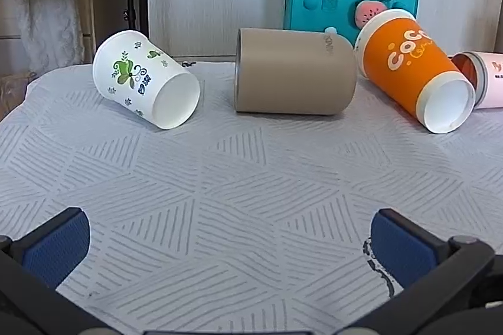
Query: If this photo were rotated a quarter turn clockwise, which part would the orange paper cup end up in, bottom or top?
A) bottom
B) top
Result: A
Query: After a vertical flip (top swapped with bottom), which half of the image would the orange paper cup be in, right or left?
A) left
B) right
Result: B
